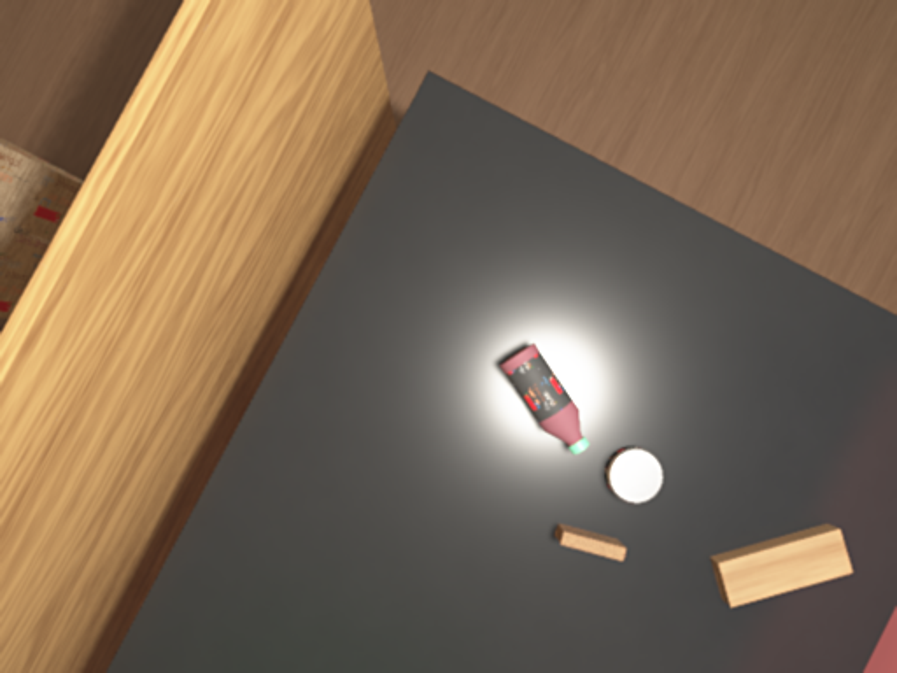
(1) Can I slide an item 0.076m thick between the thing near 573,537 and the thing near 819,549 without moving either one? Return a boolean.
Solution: True
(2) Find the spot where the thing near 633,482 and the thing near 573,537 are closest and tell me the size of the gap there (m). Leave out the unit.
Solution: 0.063
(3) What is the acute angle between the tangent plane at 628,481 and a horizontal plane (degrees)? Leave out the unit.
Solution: 0
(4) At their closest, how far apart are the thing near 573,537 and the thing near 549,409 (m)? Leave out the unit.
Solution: 0.113
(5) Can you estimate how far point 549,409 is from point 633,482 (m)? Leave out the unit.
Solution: 0.177
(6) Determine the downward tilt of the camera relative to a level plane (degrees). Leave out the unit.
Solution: 88
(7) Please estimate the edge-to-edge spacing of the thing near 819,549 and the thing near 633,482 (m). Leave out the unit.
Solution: 0.138
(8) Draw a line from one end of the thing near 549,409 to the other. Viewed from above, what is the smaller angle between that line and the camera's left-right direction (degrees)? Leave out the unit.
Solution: 56
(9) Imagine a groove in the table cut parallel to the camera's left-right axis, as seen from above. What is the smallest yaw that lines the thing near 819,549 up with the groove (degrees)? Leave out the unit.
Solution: 15
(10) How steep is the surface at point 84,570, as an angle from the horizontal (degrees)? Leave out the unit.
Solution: 90
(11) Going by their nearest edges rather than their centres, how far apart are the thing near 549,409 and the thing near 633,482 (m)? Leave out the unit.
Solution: 0.045
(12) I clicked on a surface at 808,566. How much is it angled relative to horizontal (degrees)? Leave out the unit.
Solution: 0
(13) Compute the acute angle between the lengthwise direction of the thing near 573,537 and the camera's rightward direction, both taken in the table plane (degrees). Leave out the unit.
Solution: 15
